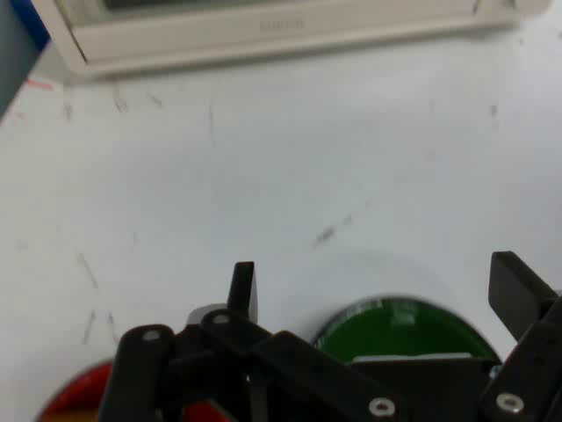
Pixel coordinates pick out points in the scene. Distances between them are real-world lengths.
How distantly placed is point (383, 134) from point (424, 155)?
1.63 inches

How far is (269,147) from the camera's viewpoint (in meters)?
0.48

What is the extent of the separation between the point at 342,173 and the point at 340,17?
174 mm

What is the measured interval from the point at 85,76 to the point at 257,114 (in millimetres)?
186

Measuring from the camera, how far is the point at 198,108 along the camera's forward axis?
0.52m

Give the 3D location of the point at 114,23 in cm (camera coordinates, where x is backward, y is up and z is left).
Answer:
(-50.0, 17.5, 15.6)

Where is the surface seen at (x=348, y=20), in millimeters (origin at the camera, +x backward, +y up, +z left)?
(-535, 190, -67)

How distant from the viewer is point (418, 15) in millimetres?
539

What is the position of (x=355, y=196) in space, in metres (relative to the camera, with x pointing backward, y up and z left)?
(-0.447, 0.012, -0.062)

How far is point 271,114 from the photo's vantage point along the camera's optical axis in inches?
19.86

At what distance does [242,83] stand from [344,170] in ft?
0.48

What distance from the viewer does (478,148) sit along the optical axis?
46.9cm

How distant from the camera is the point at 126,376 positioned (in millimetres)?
115

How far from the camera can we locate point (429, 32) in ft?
1.82

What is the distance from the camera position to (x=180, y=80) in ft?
1.77

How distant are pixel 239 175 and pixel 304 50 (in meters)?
0.17

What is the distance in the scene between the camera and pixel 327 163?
0.47 m

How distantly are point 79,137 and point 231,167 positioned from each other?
0.15m
